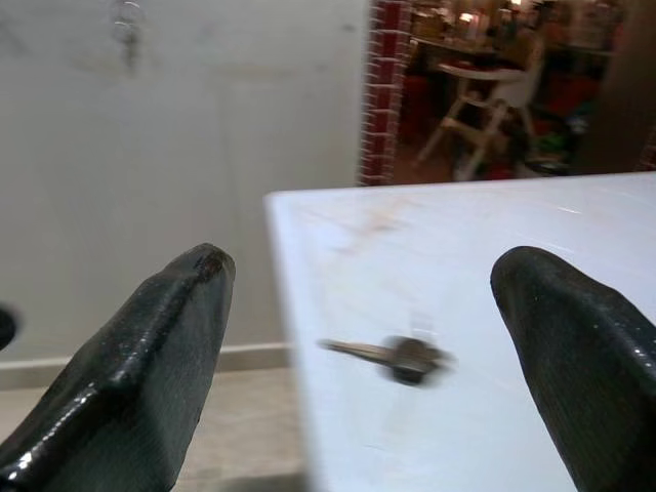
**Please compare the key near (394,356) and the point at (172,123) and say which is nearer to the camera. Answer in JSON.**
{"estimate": "key near (394,356)"}

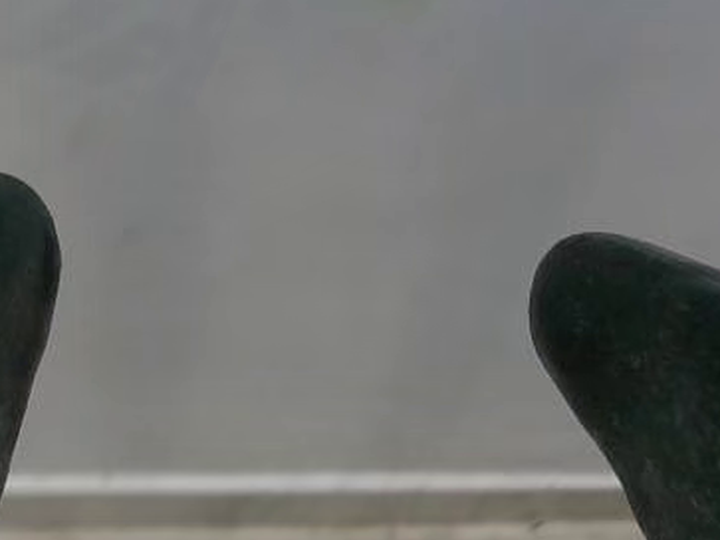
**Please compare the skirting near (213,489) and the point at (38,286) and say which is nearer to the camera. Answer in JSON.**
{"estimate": "point at (38,286)"}

